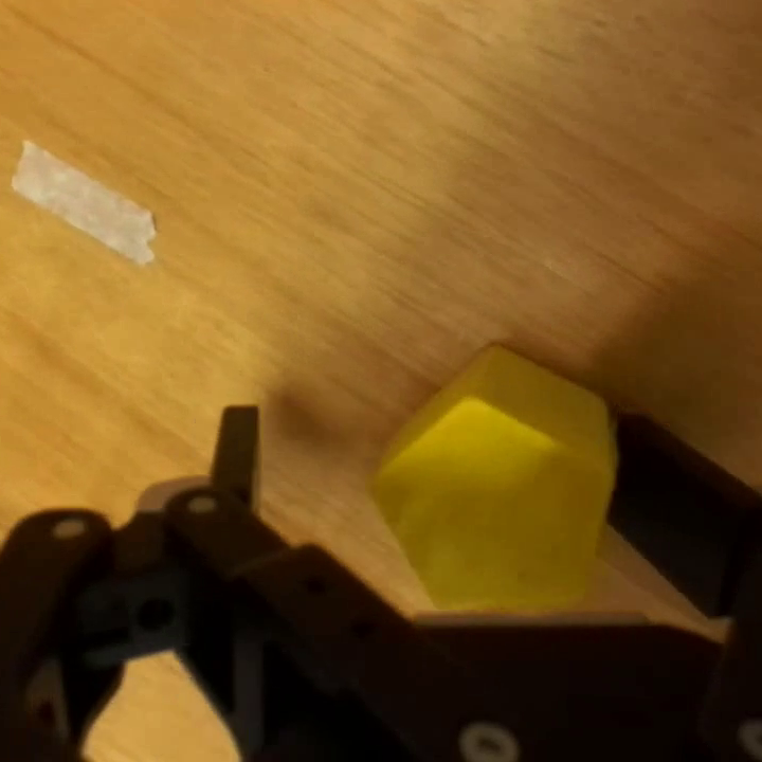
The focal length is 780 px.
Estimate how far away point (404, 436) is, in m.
0.162
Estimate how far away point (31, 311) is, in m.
0.215
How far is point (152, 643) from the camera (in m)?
0.117
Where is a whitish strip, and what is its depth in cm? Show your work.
Position in the image: (85, 201)
Edge pixels: (17, 164), (151, 242)
Size in the image = √((151 - 17)² + (242 - 164)²) = 155 px
Physical size ≈ 4.2 cm
Depth = focal length × physical size / size in the image = 780 × 4.2 / 155 = 21.1 cm
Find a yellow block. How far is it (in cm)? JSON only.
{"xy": [504, 496], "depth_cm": 14.0}
